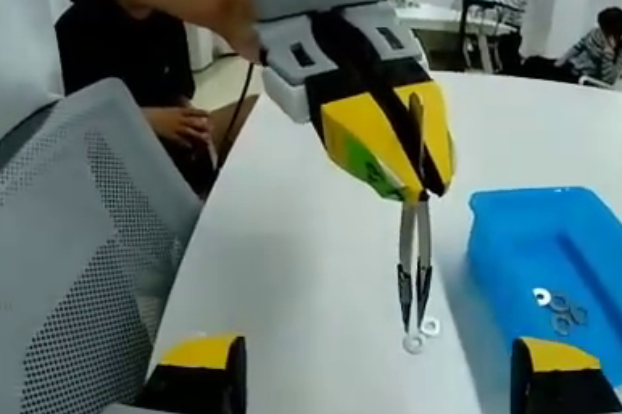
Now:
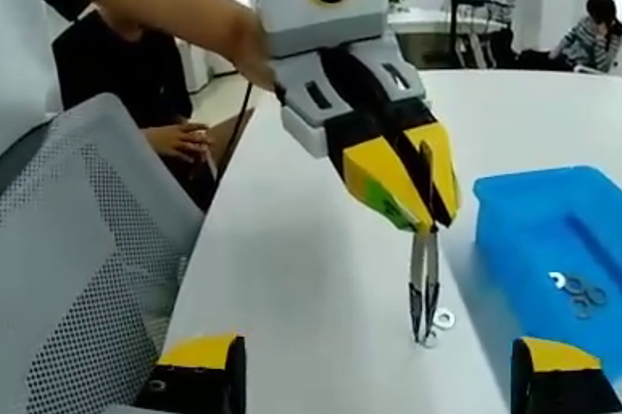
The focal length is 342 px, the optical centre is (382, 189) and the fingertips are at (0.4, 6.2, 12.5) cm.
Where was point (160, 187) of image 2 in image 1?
[159, 171]
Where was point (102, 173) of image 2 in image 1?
[103, 157]
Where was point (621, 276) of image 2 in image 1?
[605, 297]
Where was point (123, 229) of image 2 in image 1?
[122, 215]
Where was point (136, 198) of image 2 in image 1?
[136, 185]
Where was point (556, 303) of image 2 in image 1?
[540, 319]
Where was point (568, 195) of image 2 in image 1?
[560, 215]
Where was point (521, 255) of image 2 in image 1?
[510, 270]
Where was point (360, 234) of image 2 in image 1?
[352, 235]
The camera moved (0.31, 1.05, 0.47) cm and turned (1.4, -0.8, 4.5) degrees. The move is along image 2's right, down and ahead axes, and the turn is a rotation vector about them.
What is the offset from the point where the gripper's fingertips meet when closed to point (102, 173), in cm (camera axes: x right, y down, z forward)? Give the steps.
In image 1: (103, 157)
Lens distortion: too large to triangulate
Estimated depth ~ 21.7 cm
Right of the camera ~ -23.7 cm
Down from the camera ~ -1.3 cm
From the fingertips = (right, down, depth) - fingertips = (-23.7, -1.3, 21.7) - (0.4, 6.2, 12.5) = (-24.1, -7.5, 9.2) cm
Between the fingers? no
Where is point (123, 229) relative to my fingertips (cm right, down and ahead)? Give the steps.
In image 1: (122, 215)
Lens distortion: too large to triangulate
Estimated depth ~ 22.6 cm
Right of the camera ~ -21.8 cm
Down from the camera ~ 3.4 cm
From the fingertips = (right, down, depth) - fingertips = (-21.8, 3.4, 22.6) - (0.4, 6.2, 12.5) = (-22.2, -2.8, 10.1) cm
Between the fingers? no
